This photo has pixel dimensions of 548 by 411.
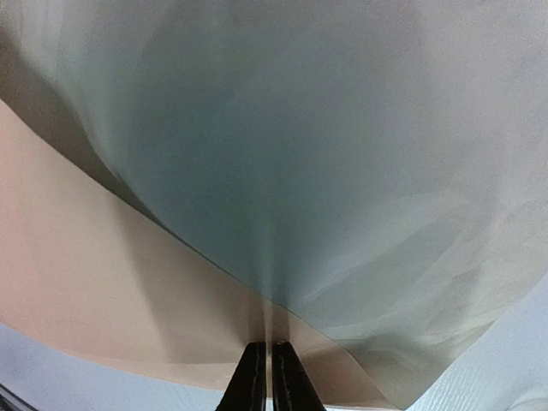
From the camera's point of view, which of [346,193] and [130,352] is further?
[130,352]

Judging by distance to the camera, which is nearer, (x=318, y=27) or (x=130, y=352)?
(x=318, y=27)

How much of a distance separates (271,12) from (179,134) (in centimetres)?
4.0

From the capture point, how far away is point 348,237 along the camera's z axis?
76mm

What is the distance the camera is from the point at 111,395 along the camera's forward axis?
0.136 m

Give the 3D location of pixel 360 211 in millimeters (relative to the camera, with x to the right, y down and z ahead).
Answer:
(24, 1, 73)

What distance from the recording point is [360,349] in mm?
87

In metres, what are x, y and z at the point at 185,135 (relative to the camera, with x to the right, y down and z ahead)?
(-0.022, -0.019, 0.076)

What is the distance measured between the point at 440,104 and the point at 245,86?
4.9cm

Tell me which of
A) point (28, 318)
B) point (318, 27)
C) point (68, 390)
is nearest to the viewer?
point (318, 27)

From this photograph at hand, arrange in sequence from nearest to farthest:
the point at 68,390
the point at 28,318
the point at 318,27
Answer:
the point at 318,27 → the point at 28,318 → the point at 68,390

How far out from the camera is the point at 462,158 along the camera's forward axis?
63 mm

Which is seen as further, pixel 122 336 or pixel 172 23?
pixel 122 336

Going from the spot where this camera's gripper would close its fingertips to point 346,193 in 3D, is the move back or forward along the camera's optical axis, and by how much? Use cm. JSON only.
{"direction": "back", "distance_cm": 2.1}

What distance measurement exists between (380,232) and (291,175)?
28 mm

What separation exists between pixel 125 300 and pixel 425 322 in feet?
0.347

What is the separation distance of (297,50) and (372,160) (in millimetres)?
32

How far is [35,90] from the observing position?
0.267 ft

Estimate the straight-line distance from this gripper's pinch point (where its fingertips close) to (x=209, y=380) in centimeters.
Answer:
3.6

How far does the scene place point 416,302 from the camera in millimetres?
78

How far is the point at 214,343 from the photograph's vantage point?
9.7 centimetres

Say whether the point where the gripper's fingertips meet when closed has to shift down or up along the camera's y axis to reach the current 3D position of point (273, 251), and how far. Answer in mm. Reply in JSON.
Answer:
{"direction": "up", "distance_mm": 39}

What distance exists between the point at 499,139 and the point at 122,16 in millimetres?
111

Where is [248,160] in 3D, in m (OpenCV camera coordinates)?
(-0.005, -0.012, 0.075)

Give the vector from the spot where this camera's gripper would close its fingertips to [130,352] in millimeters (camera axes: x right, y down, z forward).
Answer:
(-63, 14, 17)

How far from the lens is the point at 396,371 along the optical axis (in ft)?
0.287

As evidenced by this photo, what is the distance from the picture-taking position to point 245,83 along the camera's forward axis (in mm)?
69
